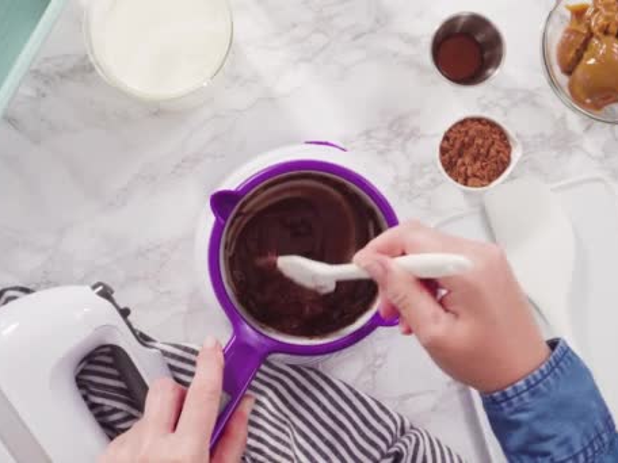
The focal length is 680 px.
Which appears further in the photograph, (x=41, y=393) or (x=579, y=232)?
(x=579, y=232)

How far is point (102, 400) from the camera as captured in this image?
66 centimetres

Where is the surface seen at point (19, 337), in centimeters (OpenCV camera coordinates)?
(-24, 9, 56)

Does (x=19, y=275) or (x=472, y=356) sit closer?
(x=472, y=356)

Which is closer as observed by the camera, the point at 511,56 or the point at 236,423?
the point at 236,423

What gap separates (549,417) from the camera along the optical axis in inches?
22.7

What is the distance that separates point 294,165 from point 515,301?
8.5 inches

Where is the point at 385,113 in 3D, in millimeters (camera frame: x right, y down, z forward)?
(85, -131, 753)

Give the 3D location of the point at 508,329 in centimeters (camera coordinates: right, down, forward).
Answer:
(16, 8, 55)

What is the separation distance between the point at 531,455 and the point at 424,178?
12.1 inches

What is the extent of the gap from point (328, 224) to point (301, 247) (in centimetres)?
3

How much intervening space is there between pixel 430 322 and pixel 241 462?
0.89 ft

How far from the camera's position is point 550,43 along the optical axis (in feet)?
2.41

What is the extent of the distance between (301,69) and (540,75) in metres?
0.27

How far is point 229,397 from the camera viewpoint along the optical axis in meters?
0.58

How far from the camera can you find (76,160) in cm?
74

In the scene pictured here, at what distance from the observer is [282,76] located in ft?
2.46

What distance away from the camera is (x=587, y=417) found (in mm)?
586

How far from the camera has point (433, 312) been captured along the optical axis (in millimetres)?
516

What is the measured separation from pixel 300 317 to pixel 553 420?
233mm

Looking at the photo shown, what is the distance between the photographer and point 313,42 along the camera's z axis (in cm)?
75
